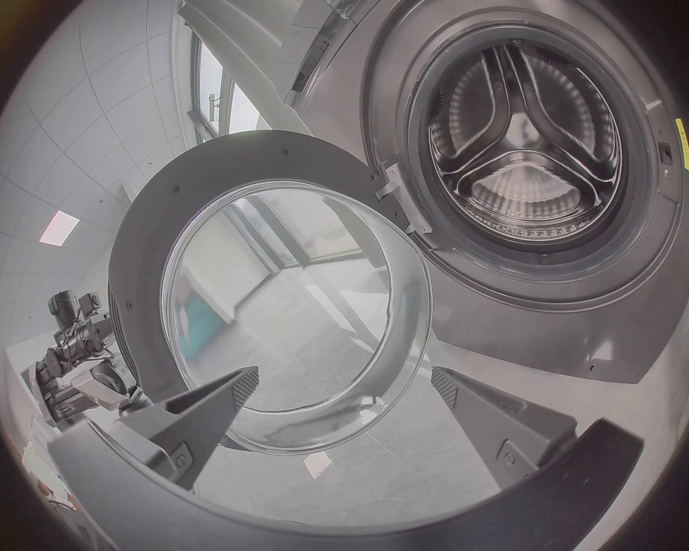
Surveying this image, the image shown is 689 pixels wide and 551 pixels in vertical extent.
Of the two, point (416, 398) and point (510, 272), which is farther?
point (416, 398)

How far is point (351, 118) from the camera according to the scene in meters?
0.237

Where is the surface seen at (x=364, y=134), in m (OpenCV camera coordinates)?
(0.031, -0.220, 0.247)

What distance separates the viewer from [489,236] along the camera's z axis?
0.267 metres

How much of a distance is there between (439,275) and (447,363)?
0.316m

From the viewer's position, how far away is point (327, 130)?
28.2 centimetres

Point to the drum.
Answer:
(524,144)

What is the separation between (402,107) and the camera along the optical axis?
0.567 feet

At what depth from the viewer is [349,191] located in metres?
0.244

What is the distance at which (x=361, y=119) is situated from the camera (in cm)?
22.9

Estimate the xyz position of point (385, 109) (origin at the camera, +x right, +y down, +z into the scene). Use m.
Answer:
(0.056, -0.223, 0.196)

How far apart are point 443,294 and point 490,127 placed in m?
0.416

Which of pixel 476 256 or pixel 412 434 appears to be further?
pixel 412 434

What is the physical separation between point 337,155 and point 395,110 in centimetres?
10.1

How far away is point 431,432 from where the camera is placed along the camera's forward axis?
352mm

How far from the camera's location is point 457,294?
0.344m

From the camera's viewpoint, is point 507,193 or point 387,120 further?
point 507,193

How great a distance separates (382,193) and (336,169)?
7.9cm
